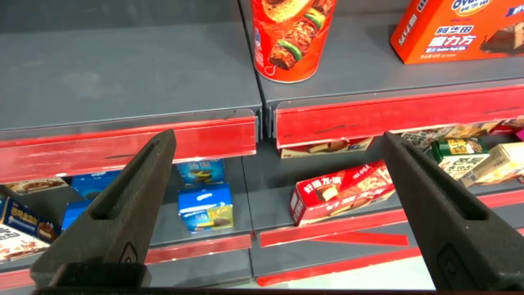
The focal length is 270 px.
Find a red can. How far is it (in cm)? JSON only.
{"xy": [286, 37], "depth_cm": 22.2}
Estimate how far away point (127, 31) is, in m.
0.301
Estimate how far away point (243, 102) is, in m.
0.253
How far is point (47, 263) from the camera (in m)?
0.061
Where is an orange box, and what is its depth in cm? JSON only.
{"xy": [458, 29], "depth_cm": 25.2}
